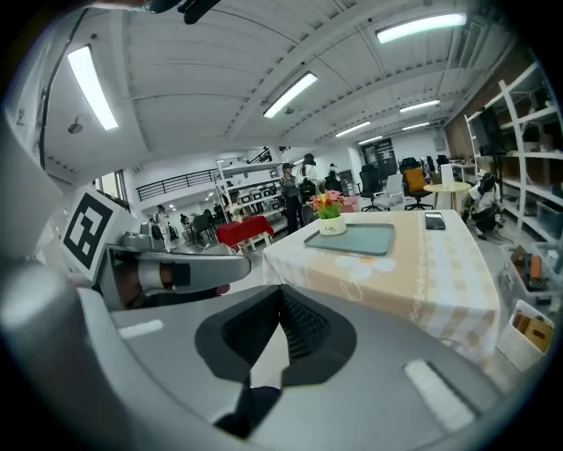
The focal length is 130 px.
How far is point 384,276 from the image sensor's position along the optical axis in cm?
26.4

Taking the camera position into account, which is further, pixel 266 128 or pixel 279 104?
pixel 266 128

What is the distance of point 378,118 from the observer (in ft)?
10.716

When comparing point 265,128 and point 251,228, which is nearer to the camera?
point 251,228

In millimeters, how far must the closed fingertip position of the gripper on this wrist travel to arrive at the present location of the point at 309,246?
462

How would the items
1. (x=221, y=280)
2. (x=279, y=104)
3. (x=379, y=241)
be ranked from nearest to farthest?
(x=221, y=280) < (x=379, y=241) < (x=279, y=104)

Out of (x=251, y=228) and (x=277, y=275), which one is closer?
(x=277, y=275)

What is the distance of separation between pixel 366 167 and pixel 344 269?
12.132 ft

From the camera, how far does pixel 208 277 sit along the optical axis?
9.9 centimetres

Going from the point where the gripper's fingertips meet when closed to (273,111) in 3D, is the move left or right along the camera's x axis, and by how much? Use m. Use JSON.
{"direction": "left", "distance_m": 0.171}

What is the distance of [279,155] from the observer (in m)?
4.122

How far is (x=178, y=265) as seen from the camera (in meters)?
0.085

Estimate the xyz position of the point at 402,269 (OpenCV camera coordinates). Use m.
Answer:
(0.302, 0.123, 0.257)

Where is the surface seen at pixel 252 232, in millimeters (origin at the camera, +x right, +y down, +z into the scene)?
(-474, 194, 2004)

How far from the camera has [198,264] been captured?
9.6 cm

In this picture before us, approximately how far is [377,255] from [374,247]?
1.95 inches

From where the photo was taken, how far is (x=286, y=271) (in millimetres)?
528

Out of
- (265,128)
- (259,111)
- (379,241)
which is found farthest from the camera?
(265,128)

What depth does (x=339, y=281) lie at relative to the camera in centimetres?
32.0

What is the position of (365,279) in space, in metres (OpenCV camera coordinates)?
(0.204, 0.147, 0.281)

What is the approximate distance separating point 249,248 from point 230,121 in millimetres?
2973

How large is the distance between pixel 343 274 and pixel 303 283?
0.568ft

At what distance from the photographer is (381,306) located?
0.769 feet

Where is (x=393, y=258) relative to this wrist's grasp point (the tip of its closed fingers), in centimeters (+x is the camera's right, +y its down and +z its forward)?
(32.3, 5.6, 20.0)

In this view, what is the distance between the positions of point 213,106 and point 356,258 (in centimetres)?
300.8

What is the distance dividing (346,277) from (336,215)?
324mm

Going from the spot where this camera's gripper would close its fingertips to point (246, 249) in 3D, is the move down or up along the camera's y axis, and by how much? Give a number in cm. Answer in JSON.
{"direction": "down", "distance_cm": 62.0}
